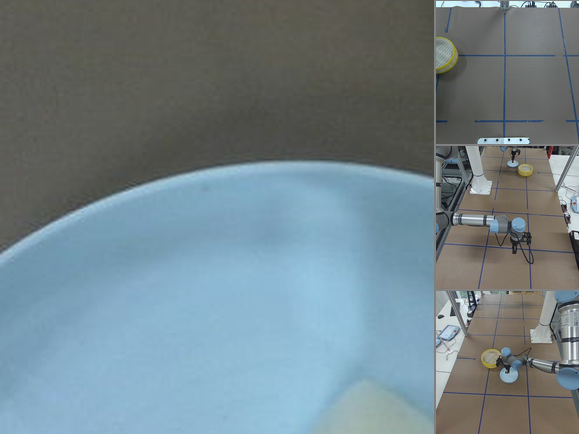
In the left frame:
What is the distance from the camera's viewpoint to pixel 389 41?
0.523 ft

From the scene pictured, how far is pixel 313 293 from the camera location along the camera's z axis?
162 mm

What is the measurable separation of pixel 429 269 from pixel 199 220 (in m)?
0.046

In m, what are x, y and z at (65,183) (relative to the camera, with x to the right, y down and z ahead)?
(-0.031, -0.007, 0.170)

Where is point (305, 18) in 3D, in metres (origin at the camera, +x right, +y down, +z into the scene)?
(0.018, -0.040, 0.160)

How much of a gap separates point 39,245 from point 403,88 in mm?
77

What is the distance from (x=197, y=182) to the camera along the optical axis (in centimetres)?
15.1

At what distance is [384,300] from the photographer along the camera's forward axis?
16.1 centimetres

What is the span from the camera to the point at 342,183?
0.491 ft

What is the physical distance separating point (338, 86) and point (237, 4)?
0.026m

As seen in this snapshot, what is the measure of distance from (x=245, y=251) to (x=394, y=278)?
3.0 centimetres

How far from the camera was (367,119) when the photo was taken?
162mm

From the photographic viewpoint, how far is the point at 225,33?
163 millimetres

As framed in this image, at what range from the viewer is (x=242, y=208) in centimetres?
15.5

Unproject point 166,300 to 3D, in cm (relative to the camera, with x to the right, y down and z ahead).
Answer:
(-1.0, 1.7, 16.5)

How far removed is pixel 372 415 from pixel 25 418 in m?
0.070

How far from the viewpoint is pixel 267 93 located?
16.3cm
